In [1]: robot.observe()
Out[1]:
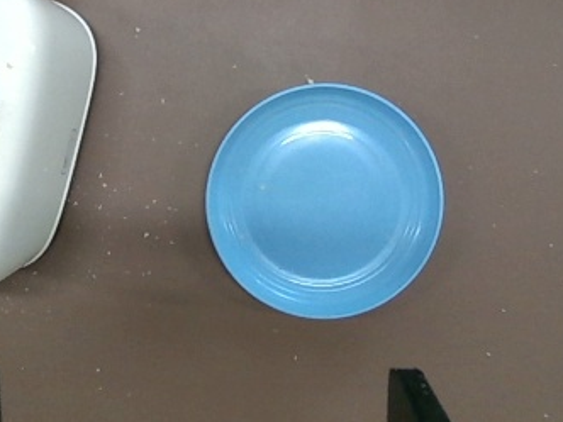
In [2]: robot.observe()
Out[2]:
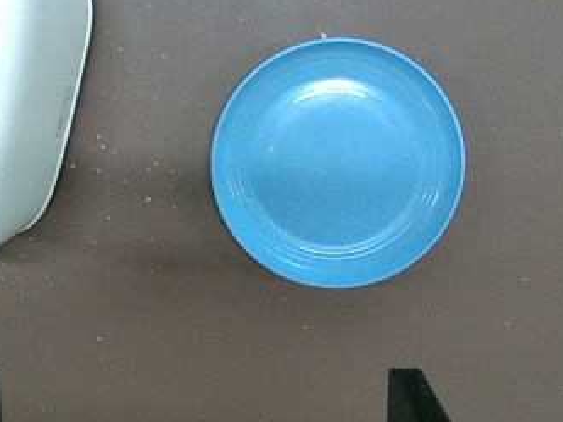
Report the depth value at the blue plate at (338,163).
Roughly 52.7 cm

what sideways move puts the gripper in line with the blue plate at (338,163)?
Right 9.0 cm

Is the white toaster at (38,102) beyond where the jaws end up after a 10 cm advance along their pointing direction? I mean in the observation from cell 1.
Yep

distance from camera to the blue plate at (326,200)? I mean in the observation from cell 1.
Roughly 56.1 cm

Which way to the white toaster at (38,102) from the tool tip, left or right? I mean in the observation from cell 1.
Left

